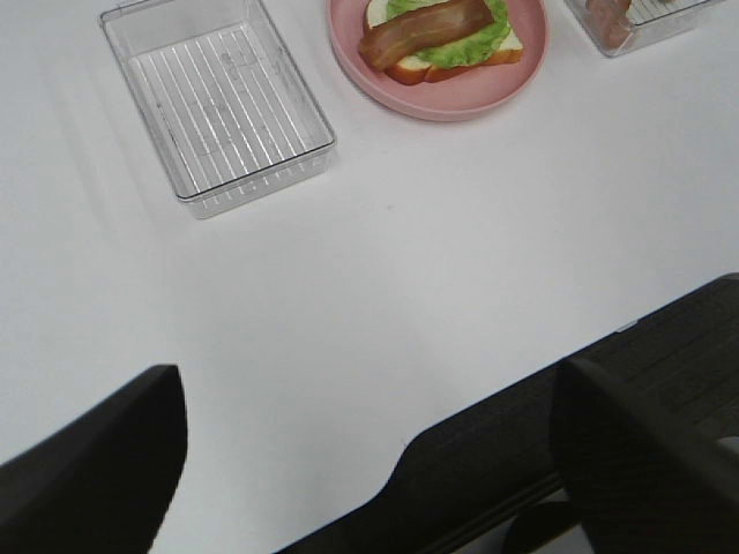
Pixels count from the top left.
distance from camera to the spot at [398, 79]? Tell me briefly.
In camera coordinates, the spot at [398, 79] has a depth of 525 millimeters.
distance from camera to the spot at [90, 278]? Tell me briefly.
In camera coordinates, the spot at [90, 278] has a depth of 445 millimeters.
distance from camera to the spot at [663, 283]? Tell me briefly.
In camera coordinates, the spot at [663, 283] has a depth of 490 millimeters.
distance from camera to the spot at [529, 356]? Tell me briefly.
In camera coordinates, the spot at [529, 356] has a depth of 455 millimeters.
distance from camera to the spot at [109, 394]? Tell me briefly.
In camera coordinates, the spot at [109, 394] has a depth of 417 millimeters.
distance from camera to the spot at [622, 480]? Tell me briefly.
In camera coordinates, the spot at [622, 480] has a depth of 93 millimeters.
